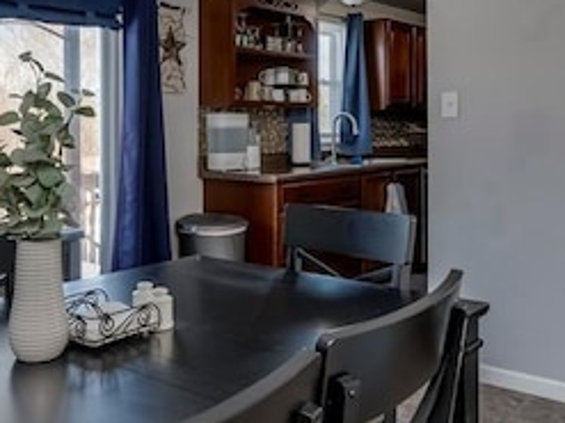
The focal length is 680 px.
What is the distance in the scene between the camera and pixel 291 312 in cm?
160

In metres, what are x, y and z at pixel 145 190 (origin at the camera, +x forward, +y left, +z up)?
(3.83, 0.79, 0.13)

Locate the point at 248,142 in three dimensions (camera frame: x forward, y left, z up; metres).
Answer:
(4.38, 0.23, 0.46)

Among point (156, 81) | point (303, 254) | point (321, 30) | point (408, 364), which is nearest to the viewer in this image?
point (408, 364)

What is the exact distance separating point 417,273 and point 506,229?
2027 millimetres

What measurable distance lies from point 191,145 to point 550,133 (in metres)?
2.15

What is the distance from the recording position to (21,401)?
110 centimetres

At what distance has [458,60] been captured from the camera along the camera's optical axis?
10.5ft

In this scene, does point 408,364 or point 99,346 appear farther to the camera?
point 99,346

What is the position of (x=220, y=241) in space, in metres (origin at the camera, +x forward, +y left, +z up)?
(3.87, 0.36, -0.16)

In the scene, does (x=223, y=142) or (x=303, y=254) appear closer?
(x=303, y=254)

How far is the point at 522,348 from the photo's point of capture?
3139 mm

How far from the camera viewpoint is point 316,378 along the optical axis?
776 millimetres

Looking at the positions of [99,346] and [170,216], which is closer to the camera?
[99,346]

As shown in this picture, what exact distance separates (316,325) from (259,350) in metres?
0.18

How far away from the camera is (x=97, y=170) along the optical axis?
3866 mm

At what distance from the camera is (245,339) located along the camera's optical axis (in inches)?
55.7

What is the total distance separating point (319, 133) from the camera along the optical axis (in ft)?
17.6

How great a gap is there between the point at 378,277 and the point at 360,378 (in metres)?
1.48

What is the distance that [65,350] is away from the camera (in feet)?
4.34

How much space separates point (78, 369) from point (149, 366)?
0.13 meters

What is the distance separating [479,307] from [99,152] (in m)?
2.92

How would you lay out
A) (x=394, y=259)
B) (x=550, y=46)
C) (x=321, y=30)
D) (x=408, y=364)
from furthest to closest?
(x=321, y=30) > (x=550, y=46) > (x=394, y=259) > (x=408, y=364)
